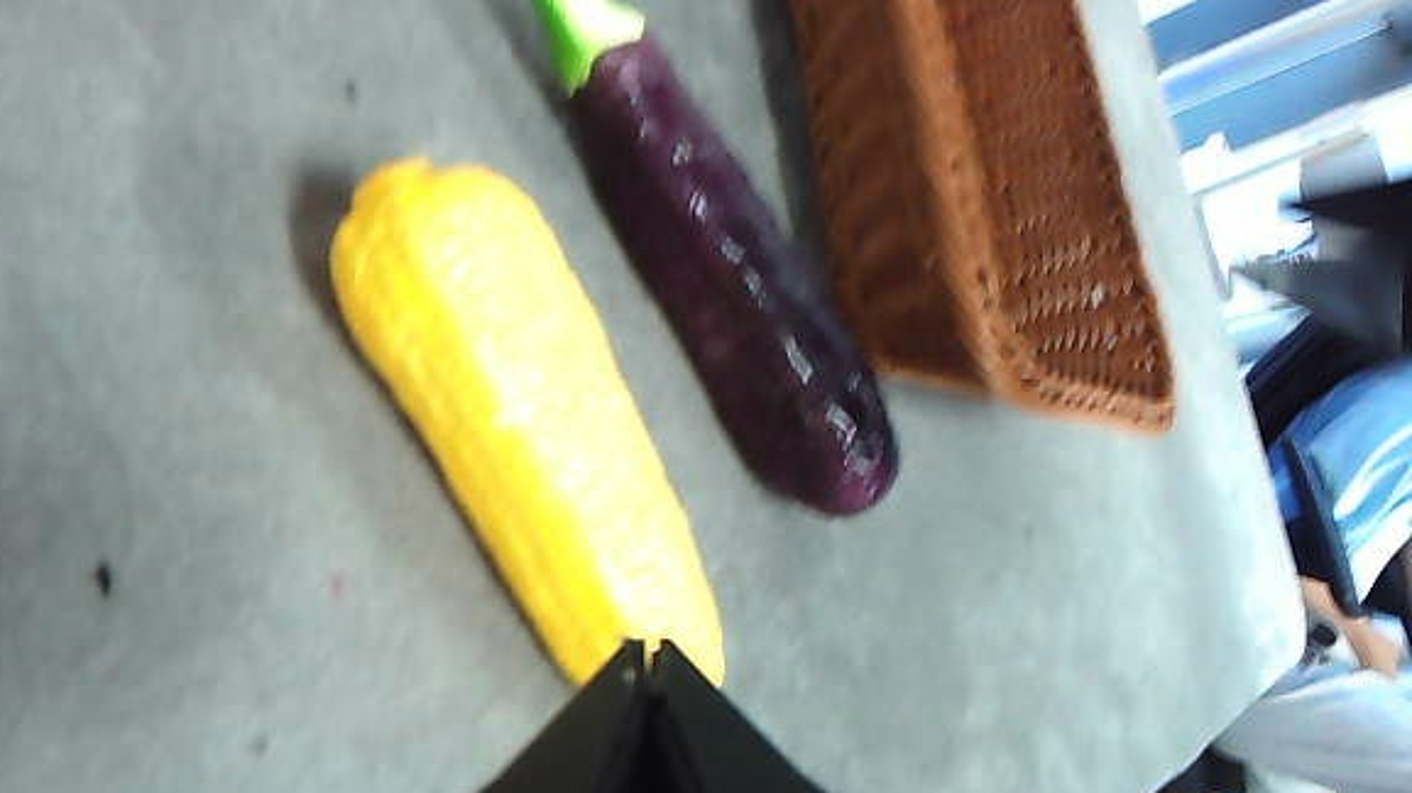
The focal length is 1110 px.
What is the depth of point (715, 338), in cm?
30.9
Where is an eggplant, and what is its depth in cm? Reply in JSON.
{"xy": [784, 370], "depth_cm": 30.4}
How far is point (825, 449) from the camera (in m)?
0.307
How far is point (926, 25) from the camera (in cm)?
38.1
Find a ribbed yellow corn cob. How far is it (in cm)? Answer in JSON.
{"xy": [468, 309], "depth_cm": 20.9}
